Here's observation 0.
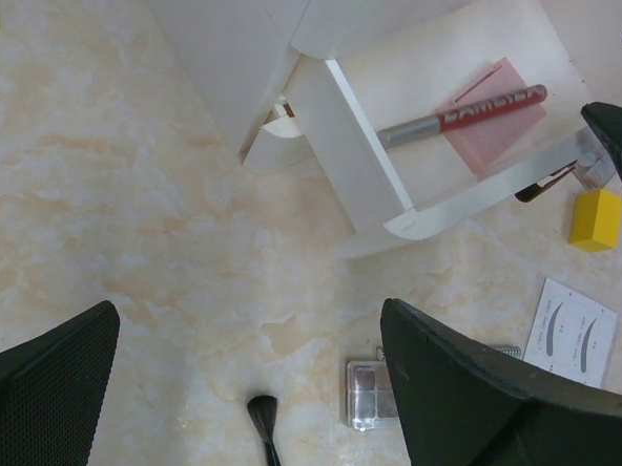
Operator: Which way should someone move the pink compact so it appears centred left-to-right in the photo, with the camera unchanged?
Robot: Left.
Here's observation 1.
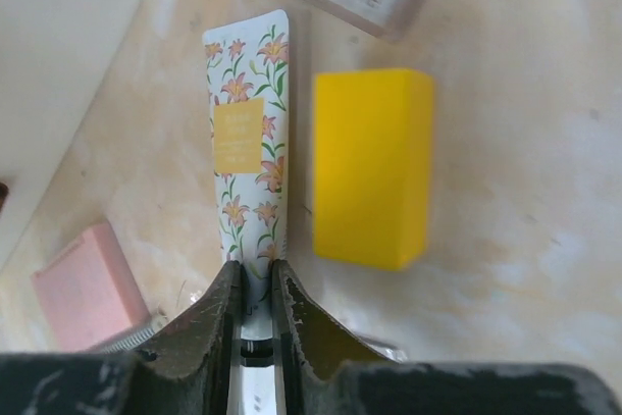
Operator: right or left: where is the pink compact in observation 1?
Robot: Left.
